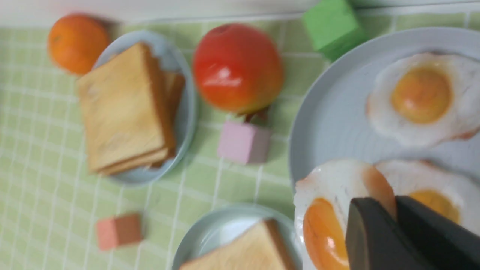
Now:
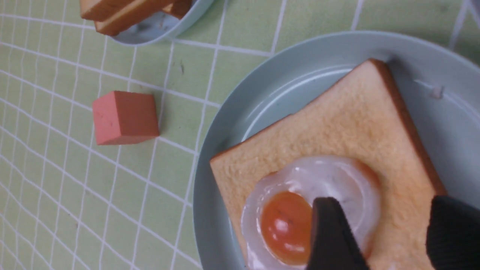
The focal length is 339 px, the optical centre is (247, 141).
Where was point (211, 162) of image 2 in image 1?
[181, 268]
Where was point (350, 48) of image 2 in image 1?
[254, 211]
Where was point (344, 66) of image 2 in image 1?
[253, 216]
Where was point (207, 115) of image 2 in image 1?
[176, 232]
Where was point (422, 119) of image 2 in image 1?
[291, 250]
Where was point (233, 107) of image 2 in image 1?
[192, 233]
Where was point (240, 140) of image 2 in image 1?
[198, 253]
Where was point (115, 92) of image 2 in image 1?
[115, 220]
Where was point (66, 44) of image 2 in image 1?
[67, 163]
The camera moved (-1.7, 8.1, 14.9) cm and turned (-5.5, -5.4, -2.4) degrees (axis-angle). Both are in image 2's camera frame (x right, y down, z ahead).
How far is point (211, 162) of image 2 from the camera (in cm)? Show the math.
Same point in image 1: (181, 268)
Lens distortion: small
With the camera's turn undone = (181, 268) rotated by (5.5, 5.4, 2.4) degrees = (211, 229)
Shift in y = 229 - 162 = 67 px
Pixels from centre = 229 - 141 = 88 px
Depth = (focal length × move down - pixels from centre × move ahead) / shift = (339 × 8.1 - 88 × 14.9) / 67 = (2745.9 - 1311.2) / 67 = 1434.7 / 67 = 21.4 cm
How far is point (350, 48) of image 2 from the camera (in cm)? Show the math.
Same point in image 1: (254, 211)
Lens distortion: small
With the camera's turn undone = (254, 211) rotated by (5.5, 5.4, 2.4) degrees = (284, 179)
Shift in y = 179 - 48 = 131 px
Pixels from centre = 179 - 141 = 38 px
Depth = (focal length × move down - pixels from centre × move ahead) / shift = (339 × 8.1 - 38 × 14.9) / 131 = (2745.9 - 566.2) / 131 = 2179.7 / 131 = 16.6 cm
